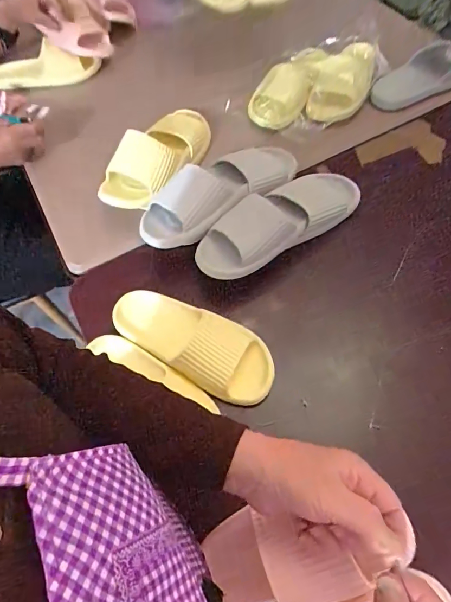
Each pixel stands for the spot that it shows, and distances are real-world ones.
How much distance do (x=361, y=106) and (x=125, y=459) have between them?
2.677 feet

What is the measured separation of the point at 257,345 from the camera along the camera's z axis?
0.54 m

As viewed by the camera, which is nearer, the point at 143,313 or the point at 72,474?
the point at 72,474

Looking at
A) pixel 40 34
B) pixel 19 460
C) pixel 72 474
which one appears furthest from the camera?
pixel 40 34

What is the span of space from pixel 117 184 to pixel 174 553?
0.58 meters

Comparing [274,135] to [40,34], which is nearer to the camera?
[274,135]

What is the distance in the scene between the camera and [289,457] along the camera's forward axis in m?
0.29

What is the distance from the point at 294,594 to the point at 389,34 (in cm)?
107.5

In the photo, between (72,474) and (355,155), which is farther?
(355,155)

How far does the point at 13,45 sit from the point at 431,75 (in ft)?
3.05

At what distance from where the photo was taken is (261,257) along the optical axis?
22.52 inches

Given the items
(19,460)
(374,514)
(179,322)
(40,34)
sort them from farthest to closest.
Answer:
(40,34) → (179,322) → (374,514) → (19,460)

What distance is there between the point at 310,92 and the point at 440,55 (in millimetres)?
277

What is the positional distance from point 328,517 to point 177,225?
0.44 meters

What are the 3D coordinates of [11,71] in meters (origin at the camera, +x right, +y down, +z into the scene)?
(-0.492, -0.528, 0.891)

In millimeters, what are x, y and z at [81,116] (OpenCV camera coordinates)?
(-359, -460, 967)

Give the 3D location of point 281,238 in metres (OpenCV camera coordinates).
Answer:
(0.084, -0.093, 0.579)

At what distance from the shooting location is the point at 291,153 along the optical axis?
0.72m

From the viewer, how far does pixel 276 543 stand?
1.100 ft

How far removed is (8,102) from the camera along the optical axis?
2.821ft

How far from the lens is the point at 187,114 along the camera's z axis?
30.99 inches

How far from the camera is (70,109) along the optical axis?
940mm

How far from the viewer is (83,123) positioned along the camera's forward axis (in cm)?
97.6
